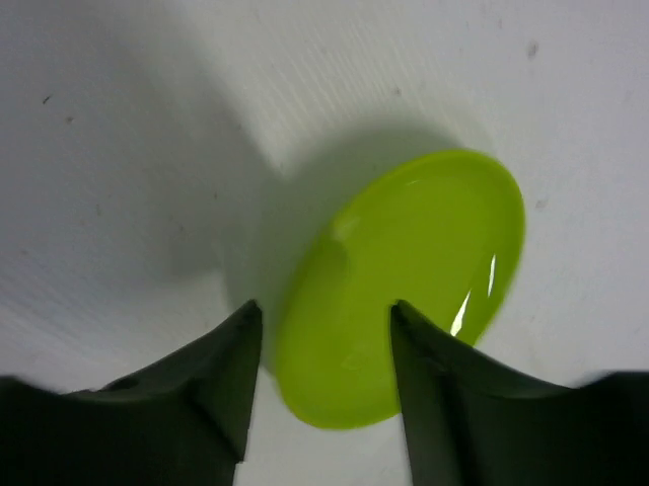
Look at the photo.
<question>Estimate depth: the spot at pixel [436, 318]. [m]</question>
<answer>Around 0.222 m</answer>
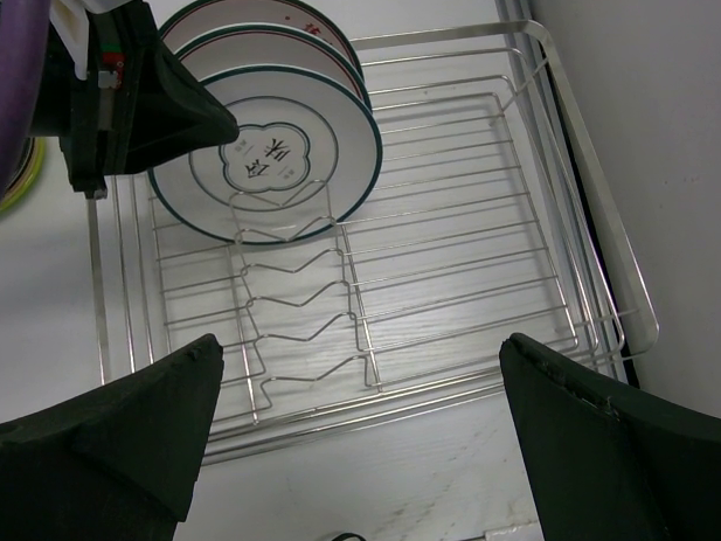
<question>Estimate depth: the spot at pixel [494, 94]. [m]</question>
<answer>Around 0.491 m</answer>
